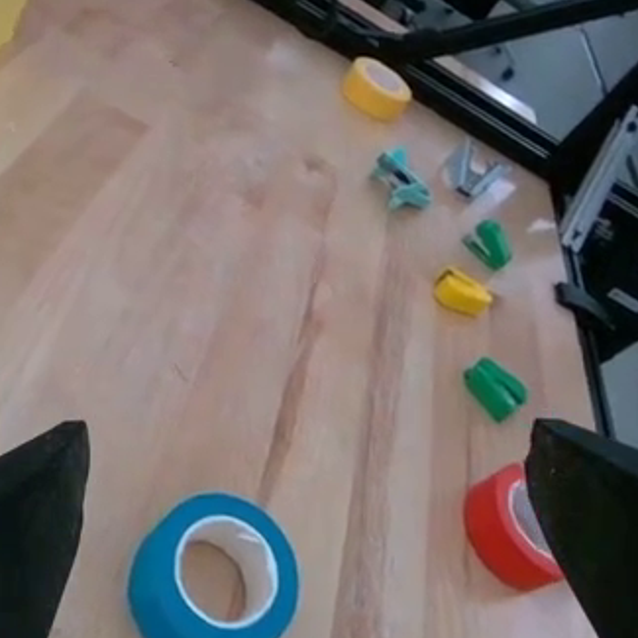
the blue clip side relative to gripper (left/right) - Right
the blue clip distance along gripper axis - 41.0 centimeters
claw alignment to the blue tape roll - Left by 2.0 centimeters / down by 10.0 centimeters
